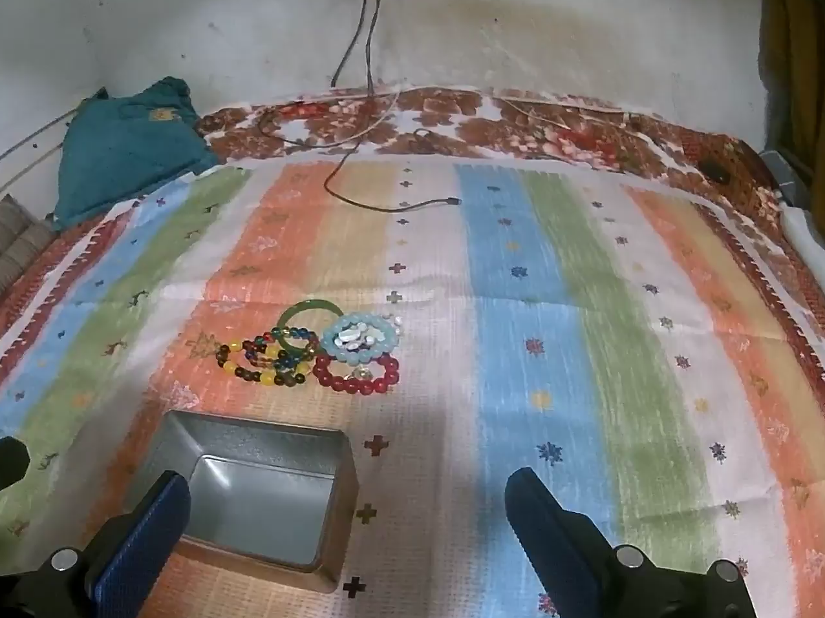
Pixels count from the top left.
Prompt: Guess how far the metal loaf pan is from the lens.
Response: 27.8 cm

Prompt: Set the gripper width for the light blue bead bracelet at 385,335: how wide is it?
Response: 7.1 cm

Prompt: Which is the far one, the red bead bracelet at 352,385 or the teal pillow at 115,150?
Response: the teal pillow

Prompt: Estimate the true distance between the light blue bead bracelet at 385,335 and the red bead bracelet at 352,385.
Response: 6.6 cm

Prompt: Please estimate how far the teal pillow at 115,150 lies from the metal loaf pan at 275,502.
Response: 92.3 cm

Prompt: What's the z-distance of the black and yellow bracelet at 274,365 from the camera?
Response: 37.1 cm

